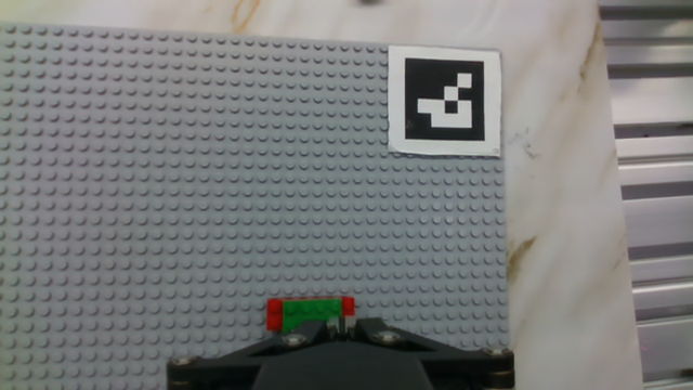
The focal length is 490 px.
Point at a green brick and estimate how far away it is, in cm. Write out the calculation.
Position in the image: (301, 310)
Edges: (284, 316), (340, 313)
Apparent size = √((340 - 284)² + (316 - 313)²) = 56 px
Real size ≈ 3.0 cm
Distance = focal length · real size / apparent size = 490 · 3.0 / 56 = 26.2 cm
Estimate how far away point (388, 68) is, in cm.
29.7
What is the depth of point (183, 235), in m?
0.271
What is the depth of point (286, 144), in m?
0.285
